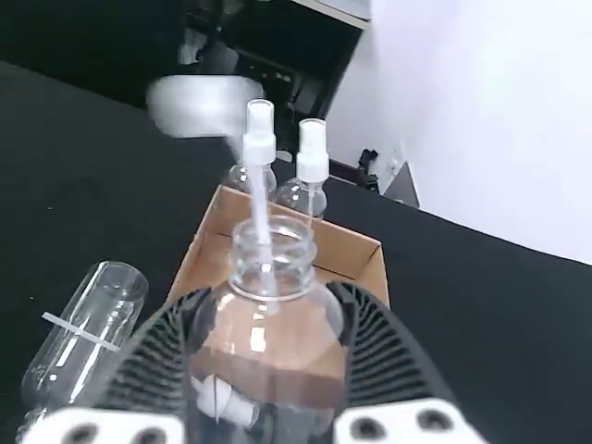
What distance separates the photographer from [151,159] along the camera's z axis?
44.0cm

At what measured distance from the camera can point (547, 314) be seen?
442mm

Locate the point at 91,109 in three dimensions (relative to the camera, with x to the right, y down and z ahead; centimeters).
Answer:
(-22.3, -12.2, 47.4)

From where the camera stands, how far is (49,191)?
369 millimetres

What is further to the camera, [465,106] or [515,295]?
[465,106]

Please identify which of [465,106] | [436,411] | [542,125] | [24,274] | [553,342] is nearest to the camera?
[436,411]

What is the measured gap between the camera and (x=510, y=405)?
34.2 centimetres

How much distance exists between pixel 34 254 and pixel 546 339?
461 mm

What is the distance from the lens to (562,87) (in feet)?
2.503

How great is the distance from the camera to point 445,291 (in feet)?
1.370

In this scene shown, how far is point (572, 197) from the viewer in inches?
26.90

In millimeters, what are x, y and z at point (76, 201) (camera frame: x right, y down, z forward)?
(-187, -15, 369)

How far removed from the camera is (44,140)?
41.6 centimetres

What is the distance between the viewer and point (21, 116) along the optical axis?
0.432 m

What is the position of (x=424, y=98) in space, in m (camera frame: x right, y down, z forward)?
(0.402, -0.362, 1.272)

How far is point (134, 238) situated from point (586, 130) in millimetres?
716

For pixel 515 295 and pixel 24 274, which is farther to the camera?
pixel 515 295

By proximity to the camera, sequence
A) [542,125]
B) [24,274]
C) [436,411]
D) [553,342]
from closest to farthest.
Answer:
[436,411] → [24,274] → [553,342] → [542,125]

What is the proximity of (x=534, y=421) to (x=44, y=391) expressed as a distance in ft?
1.174

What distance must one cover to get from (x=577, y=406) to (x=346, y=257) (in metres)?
0.236

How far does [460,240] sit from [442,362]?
18.4 centimetres

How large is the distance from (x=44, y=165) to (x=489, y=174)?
32.79 inches

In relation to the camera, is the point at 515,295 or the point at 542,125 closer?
the point at 515,295
